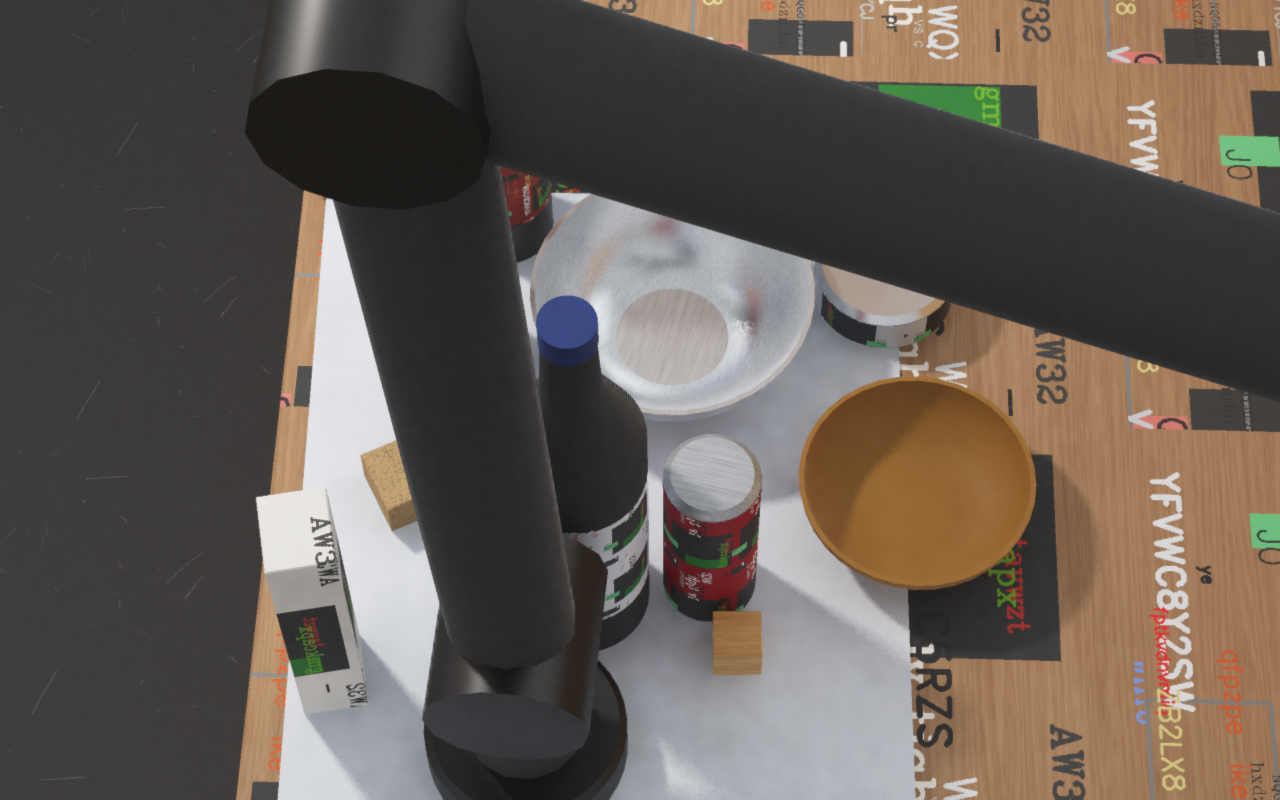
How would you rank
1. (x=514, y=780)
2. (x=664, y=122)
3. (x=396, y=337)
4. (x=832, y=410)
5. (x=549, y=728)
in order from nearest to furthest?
(x=664, y=122) → (x=396, y=337) → (x=549, y=728) → (x=514, y=780) → (x=832, y=410)

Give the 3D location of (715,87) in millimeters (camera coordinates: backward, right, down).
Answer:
(-979, 26, -108)

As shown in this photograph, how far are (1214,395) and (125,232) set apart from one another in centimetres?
125.2

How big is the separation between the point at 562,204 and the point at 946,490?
305 mm

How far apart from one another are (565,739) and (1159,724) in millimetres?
358

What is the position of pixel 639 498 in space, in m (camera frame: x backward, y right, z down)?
(-1.481, 0.000, 0.052)

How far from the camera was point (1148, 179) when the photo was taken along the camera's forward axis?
1.00 m

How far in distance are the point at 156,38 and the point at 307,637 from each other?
1.35 m

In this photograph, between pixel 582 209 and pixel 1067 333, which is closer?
pixel 1067 333

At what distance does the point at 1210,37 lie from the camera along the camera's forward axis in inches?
71.39

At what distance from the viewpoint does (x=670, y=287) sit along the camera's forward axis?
5.632ft

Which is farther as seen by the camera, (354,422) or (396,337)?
(354,422)

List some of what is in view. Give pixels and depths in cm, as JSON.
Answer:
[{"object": "bowl", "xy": [917, 482], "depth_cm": 165.0}, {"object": "cube", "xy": [737, 642], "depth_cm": 157.5}]

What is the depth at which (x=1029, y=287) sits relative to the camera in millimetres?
988

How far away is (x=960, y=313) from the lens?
1.71 m

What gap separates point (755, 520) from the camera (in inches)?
60.12

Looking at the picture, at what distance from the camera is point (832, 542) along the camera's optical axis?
1.61 meters

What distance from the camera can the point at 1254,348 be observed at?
0.99 metres
